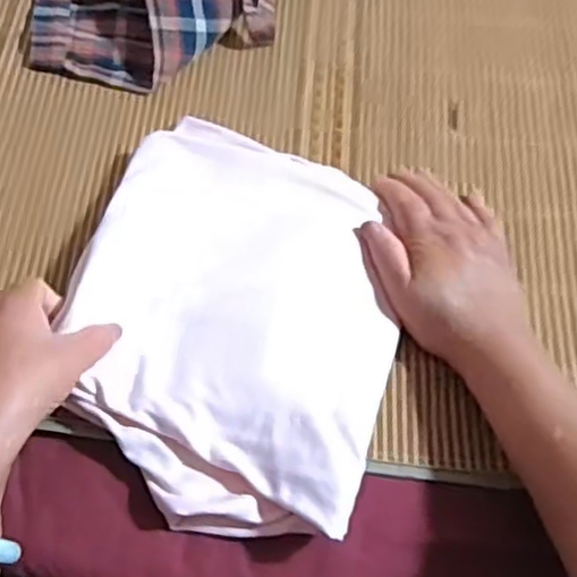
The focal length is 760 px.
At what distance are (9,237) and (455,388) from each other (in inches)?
13.40

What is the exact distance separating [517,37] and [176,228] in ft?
1.250

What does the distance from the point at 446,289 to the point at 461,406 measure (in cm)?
7.9

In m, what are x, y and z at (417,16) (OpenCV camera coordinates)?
(0.106, -0.238, 0.753)

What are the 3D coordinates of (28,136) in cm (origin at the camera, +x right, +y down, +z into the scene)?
(-21.4, -12.4, 61.2)

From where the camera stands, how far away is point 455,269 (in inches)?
21.92

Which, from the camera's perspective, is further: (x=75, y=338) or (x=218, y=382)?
(x=218, y=382)

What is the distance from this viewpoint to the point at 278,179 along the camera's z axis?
59.0 cm

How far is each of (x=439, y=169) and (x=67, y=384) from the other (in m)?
0.362

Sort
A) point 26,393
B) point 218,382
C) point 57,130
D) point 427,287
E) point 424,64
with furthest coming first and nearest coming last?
1. point 424,64
2. point 57,130
3. point 427,287
4. point 218,382
5. point 26,393

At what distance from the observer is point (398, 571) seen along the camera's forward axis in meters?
0.471

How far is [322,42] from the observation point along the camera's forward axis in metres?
0.713

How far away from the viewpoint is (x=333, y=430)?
18.81 inches

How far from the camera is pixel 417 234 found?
1.865ft

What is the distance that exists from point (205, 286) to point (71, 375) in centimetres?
13.4

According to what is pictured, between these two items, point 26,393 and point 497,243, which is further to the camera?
point 497,243

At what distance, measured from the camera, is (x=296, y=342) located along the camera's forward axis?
1.692ft

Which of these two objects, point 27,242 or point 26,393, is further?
point 27,242

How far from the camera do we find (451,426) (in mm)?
526

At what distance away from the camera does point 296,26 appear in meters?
0.720

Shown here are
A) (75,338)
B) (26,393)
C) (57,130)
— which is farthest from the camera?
(57,130)

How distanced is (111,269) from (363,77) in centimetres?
29.8

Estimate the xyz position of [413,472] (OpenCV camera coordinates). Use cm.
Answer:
(7.6, 11.9, 49.7)
